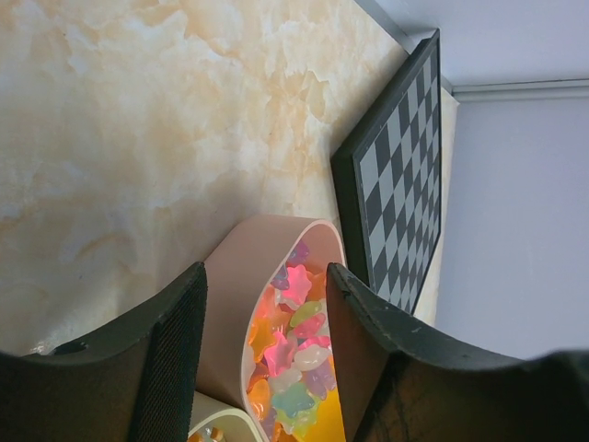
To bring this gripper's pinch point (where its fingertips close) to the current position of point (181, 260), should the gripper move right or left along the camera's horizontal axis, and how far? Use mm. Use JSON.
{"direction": "left", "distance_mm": 40}

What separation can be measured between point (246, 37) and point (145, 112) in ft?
0.25

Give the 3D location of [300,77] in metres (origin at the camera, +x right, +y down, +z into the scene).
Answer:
(0.003, -0.089, 0.249)

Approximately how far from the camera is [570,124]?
786 millimetres

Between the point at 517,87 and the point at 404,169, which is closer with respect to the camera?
the point at 404,169

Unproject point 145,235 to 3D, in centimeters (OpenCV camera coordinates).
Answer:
(-5.9, 0.6, 15.5)

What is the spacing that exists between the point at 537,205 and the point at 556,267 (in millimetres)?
127

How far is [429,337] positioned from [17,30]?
0.434 feet

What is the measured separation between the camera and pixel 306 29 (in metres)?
0.25

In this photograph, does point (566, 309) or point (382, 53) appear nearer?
point (382, 53)

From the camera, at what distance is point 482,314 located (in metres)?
0.90

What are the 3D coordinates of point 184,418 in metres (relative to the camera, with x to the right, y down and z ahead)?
(-0.029, 0.052, 0.103)

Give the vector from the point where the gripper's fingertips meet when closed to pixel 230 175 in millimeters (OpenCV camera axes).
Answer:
(-22, -42, 50)

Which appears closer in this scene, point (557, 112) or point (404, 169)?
point (404, 169)

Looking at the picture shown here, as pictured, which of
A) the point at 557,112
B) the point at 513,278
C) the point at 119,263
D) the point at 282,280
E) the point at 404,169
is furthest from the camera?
the point at 513,278

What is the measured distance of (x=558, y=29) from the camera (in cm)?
49.1

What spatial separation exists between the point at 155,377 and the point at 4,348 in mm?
70

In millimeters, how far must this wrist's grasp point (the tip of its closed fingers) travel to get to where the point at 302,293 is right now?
80

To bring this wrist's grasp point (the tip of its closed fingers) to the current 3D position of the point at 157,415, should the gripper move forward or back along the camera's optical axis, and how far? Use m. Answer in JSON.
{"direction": "back", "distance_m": 0.071}

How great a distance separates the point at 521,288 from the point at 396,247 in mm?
576

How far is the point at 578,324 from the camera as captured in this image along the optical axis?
2.674 feet

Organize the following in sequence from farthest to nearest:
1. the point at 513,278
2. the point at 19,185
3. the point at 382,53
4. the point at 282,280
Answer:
1. the point at 513,278
2. the point at 382,53
3. the point at 282,280
4. the point at 19,185

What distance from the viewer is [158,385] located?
7.9cm

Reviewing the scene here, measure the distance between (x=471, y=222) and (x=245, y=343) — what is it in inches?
33.06

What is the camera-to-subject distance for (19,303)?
114 mm

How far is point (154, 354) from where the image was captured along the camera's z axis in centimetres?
7.5

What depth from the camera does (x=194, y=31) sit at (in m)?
0.17
